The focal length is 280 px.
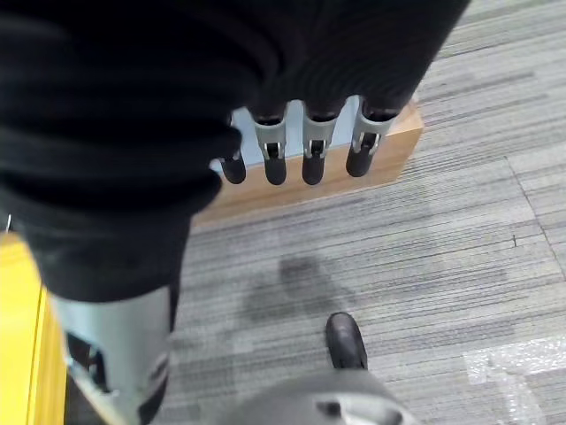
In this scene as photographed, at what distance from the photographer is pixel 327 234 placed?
2.058ft

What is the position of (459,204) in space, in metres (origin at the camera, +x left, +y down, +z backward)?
(-0.413, -0.049, -0.607)

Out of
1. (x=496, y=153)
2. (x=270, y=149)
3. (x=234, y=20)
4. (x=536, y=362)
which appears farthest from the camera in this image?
(x=496, y=153)

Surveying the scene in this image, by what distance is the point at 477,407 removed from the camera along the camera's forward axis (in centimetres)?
47.8

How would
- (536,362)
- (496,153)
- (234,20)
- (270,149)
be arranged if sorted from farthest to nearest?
(496,153), (536,362), (270,149), (234,20)

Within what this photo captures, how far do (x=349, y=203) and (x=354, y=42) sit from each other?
0.600 m

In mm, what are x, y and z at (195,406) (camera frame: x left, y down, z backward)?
(146, 352, -548)

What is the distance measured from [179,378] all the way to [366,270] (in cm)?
44.4

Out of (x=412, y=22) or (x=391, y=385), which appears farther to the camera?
(x=391, y=385)

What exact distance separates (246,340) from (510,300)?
518 millimetres

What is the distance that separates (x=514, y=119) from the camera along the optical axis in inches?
25.69

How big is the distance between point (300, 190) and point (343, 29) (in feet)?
1.794

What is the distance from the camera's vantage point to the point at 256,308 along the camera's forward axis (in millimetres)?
593

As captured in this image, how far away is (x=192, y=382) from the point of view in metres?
0.563

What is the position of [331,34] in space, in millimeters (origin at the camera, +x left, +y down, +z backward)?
(-14, -45, -65)

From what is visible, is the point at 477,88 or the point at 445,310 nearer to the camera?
the point at 445,310

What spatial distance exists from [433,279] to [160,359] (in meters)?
0.615

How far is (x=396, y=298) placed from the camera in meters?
0.561

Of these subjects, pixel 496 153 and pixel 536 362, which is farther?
pixel 496 153

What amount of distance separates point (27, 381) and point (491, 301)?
0.802 metres

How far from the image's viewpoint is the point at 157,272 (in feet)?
0.177

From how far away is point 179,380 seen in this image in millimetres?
568

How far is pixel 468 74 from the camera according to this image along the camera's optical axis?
28.04 inches
